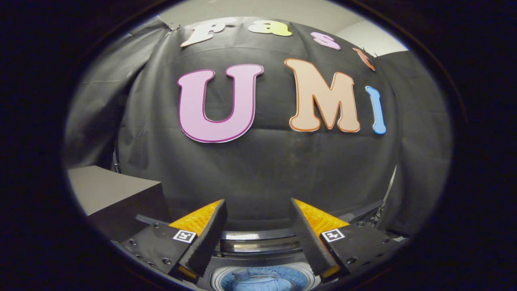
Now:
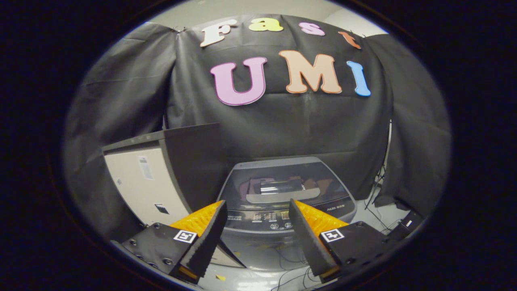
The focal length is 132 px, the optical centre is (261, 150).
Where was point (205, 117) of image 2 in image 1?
[160, 152]
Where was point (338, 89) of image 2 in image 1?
[356, 127]
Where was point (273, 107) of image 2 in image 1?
[262, 153]
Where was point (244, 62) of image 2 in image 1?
[227, 70]
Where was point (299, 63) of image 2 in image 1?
[312, 81]
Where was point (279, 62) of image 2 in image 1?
[283, 77]
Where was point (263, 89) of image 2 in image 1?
[251, 118]
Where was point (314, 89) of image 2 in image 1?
[329, 125]
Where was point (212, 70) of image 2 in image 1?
[181, 80]
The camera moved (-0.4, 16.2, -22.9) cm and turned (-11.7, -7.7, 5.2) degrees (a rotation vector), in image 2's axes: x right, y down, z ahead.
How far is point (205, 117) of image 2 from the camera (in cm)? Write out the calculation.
Same point in image 1: (160, 152)
Lens distortion: too large to triangulate
Depth ≈ 62.7 cm
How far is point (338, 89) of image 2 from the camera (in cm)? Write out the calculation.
Same point in image 1: (356, 127)
Lens distortion: too large to triangulate
Depth ≈ 56.3 cm
